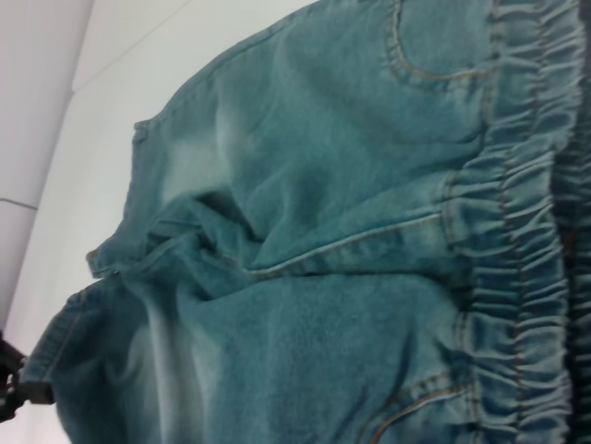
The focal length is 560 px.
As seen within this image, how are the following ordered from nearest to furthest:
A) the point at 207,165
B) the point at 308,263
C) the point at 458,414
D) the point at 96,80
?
1. the point at 458,414
2. the point at 308,263
3. the point at 207,165
4. the point at 96,80

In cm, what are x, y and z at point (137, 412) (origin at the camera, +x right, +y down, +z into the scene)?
(-12.5, 14.4, 43.1)

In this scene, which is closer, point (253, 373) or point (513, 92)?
point (513, 92)

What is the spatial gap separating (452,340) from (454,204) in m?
0.054

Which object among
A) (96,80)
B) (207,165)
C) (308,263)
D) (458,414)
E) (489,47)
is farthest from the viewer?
(96,80)

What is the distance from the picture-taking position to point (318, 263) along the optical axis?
0.287m

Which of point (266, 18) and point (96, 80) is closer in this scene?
point (266, 18)

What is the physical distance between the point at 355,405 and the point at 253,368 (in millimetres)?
81

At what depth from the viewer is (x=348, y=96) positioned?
322 mm

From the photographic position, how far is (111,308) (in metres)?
0.495

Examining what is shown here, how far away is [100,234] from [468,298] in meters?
0.506

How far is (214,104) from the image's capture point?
1.530 feet

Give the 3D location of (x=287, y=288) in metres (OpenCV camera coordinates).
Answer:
(-0.007, 0.034, 0.299)

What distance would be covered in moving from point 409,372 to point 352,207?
84 mm

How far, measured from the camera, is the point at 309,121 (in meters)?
0.340

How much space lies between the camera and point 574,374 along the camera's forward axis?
197 millimetres

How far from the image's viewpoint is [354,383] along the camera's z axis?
25.7cm

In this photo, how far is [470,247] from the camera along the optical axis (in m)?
0.225

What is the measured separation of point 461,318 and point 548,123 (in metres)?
0.084

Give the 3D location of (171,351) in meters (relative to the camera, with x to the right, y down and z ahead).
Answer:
(-0.092, 0.090, 0.400)

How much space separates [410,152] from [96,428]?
0.354 m

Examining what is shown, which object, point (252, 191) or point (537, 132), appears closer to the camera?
point (537, 132)

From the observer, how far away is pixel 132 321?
0.471 m
